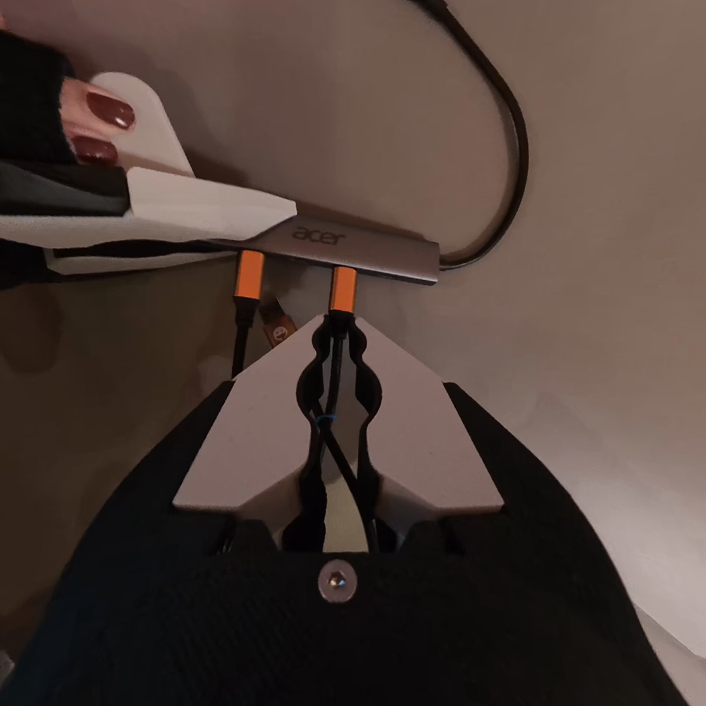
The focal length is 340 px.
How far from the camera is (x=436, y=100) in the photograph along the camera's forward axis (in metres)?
0.167

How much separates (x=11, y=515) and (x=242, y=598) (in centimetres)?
22.0

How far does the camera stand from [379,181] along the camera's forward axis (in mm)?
170

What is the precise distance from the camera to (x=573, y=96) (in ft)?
0.560

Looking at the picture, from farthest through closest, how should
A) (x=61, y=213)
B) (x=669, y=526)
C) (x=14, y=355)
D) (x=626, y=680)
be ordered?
(x=669, y=526) > (x=14, y=355) > (x=61, y=213) > (x=626, y=680)

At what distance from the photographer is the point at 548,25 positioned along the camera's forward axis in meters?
0.166

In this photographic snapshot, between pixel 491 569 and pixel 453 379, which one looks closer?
pixel 491 569

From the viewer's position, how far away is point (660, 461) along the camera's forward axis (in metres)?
0.196

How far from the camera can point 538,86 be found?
16.9cm

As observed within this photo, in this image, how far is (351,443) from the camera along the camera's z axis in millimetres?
185

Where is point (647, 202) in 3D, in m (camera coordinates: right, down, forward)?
(0.153, -0.078, 0.179)

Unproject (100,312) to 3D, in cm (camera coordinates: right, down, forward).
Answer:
(-13.1, -2.1, 16.9)

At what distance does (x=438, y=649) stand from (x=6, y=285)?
19.2 centimetres

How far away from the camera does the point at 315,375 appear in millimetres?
106

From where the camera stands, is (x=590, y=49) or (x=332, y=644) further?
(x=590, y=49)

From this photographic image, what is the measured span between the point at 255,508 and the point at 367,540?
14.8 centimetres

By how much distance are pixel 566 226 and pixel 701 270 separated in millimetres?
78

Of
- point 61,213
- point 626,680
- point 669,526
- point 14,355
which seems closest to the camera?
point 626,680

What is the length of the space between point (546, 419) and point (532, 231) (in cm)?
10.2

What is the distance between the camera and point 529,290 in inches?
7.14

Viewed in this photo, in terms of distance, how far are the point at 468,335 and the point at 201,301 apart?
14.2cm

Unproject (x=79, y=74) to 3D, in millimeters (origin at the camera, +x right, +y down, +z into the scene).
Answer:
(-132, -134, 155)
